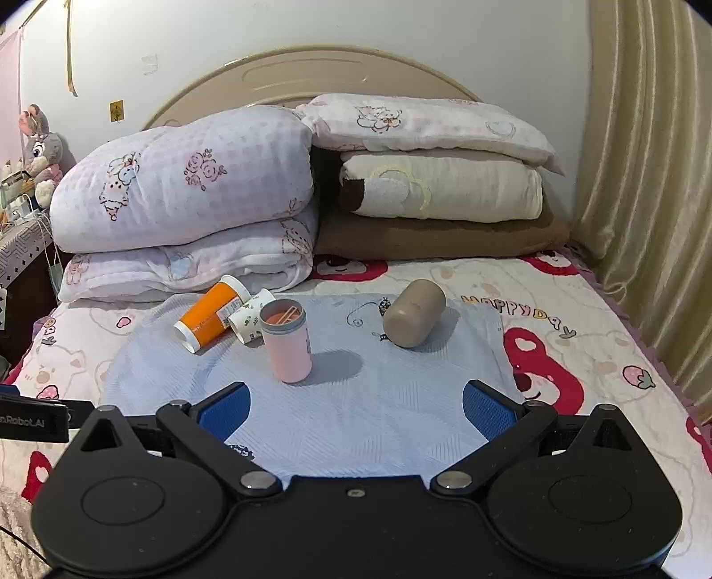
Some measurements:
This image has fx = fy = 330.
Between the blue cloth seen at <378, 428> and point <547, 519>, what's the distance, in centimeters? 39.0
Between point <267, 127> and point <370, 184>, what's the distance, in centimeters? 24.1
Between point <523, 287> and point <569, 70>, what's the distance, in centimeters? 100.8
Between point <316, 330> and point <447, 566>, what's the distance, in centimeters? 53.6
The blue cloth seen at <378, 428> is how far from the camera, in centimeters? 41.1
